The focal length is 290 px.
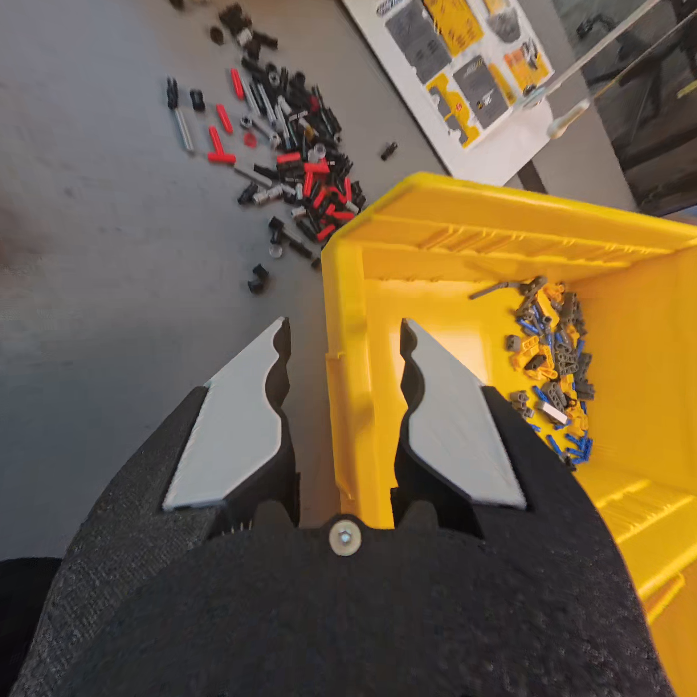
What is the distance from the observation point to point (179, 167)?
0.565ft

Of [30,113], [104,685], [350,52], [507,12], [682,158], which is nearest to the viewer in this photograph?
[104,685]

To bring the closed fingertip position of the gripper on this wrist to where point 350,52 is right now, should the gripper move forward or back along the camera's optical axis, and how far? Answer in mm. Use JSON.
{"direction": "forward", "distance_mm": 67}

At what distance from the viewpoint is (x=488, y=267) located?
0.220 meters

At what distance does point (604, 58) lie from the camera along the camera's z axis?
159.1cm

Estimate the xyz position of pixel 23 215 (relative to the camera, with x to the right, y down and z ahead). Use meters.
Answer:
(-0.160, -0.066, 0.144)

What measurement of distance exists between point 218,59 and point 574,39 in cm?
237.1

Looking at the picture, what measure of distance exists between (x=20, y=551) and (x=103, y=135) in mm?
214

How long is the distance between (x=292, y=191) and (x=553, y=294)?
0.846 ft

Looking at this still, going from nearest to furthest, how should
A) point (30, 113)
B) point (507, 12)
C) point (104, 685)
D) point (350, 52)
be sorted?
point (104, 685), point (30, 113), point (350, 52), point (507, 12)

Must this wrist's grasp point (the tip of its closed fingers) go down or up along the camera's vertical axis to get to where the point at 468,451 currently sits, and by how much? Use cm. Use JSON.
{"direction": "down", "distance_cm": 4.0}

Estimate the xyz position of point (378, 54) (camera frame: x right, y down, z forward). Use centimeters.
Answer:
(2.3, -22.5, 22.4)

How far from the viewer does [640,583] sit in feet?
0.534

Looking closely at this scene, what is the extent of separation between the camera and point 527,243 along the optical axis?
18.3 cm

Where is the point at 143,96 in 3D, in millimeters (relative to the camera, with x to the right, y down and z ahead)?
(-116, -144, 166)

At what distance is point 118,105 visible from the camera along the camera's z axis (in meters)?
0.162

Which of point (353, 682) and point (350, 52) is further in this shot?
point (350, 52)

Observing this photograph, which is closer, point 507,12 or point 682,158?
point 507,12

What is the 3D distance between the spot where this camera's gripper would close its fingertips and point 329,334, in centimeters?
1.8

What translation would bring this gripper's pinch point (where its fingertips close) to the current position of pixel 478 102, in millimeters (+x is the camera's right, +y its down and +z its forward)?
(112, -197, 99)

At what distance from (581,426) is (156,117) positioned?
42.1 centimetres

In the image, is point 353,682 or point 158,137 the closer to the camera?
point 353,682

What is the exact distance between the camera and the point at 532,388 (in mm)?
273

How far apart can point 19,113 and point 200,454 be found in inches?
8.08

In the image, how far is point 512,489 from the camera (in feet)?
0.208

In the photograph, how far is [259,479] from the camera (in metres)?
0.065

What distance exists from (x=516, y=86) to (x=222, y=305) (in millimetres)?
334
